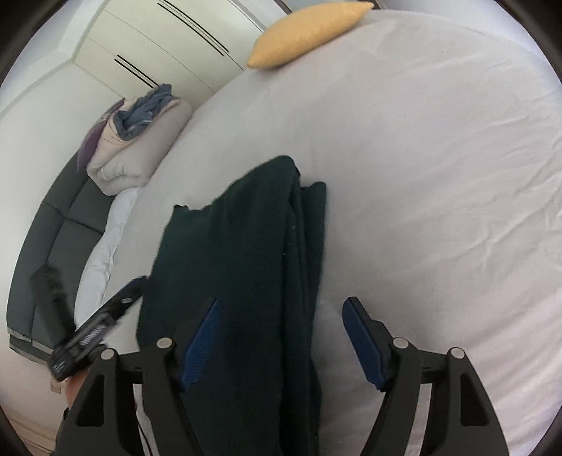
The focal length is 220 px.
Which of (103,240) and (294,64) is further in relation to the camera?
(103,240)

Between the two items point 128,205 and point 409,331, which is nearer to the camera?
point 409,331

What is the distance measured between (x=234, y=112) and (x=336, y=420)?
22.67 inches

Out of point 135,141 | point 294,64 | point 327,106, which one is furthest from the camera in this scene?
point 135,141

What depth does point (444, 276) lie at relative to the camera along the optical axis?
0.080 m

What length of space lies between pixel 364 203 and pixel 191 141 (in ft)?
2.286

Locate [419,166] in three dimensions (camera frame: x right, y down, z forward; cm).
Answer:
(8.5, -4.7, 10.9)

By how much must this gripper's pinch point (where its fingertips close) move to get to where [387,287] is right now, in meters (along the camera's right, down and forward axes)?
(0.051, -0.014, -0.033)

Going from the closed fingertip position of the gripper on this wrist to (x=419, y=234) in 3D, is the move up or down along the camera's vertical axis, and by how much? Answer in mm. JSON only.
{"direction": "up", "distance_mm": 40}

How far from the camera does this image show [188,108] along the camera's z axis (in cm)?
112.4

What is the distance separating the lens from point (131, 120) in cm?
81.4

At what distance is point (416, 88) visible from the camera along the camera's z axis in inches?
5.30

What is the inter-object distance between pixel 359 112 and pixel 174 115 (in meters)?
1.291

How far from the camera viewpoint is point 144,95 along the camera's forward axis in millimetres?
903

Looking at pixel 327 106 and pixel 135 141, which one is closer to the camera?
pixel 327 106

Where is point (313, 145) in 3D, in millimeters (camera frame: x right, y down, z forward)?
(29, -91, 189)

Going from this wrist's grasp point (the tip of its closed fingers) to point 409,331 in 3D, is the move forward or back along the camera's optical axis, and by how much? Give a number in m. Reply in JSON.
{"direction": "back", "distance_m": 0.049}

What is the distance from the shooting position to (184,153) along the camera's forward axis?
609 mm

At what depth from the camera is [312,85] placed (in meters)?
0.263

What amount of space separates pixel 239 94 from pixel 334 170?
57.8 cm

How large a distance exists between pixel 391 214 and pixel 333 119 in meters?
0.131

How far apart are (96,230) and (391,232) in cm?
165.5

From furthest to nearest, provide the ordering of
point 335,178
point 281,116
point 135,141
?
point 135,141, point 281,116, point 335,178

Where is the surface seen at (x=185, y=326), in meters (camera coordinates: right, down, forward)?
(-0.042, 0.037, 0.083)

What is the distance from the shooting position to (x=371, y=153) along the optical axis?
139 millimetres

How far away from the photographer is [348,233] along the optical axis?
125 mm

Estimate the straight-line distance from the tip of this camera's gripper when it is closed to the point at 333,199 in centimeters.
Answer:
7.5
